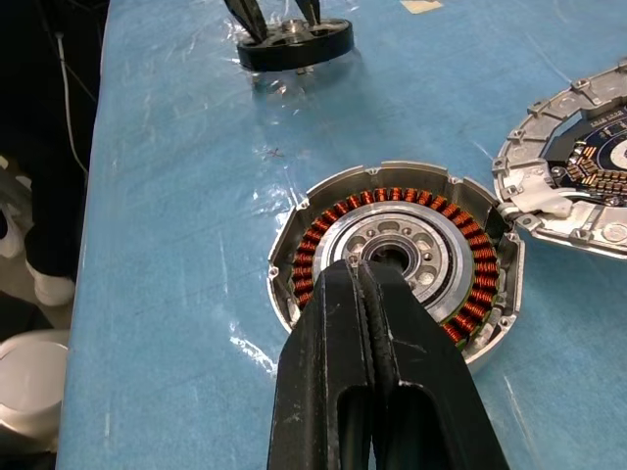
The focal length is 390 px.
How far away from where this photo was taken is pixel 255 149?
23.3cm

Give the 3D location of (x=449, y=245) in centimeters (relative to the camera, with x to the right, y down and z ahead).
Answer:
(5.1, 0.3, 14.1)

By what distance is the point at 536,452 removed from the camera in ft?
0.405

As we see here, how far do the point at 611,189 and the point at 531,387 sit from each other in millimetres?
73

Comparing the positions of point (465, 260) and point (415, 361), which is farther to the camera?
point (465, 260)

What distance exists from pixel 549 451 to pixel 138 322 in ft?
0.560

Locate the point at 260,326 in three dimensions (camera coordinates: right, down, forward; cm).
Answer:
(-2.2, 4.0, 16.8)

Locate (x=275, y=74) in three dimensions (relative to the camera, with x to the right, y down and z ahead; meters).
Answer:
(-0.025, -0.116, 0.275)

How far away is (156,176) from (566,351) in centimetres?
22.7

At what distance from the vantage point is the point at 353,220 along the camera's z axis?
0.156 meters

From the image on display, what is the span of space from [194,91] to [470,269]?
0.778 feet

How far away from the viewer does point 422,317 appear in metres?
0.071

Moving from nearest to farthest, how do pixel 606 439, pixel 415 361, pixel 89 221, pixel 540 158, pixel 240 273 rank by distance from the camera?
1. pixel 415 361
2. pixel 606 439
3. pixel 540 158
4. pixel 240 273
5. pixel 89 221

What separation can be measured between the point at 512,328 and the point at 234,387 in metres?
0.111

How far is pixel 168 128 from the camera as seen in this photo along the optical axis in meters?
0.263

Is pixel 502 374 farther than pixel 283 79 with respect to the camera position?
No

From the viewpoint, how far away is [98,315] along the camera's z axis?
187 millimetres

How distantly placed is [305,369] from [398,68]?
9.38 inches

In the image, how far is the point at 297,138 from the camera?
0.760 ft

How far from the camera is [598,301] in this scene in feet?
0.475

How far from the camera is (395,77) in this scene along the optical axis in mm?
246

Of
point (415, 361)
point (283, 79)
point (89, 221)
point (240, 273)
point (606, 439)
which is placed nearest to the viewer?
point (415, 361)

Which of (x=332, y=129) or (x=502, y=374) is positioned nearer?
(x=502, y=374)
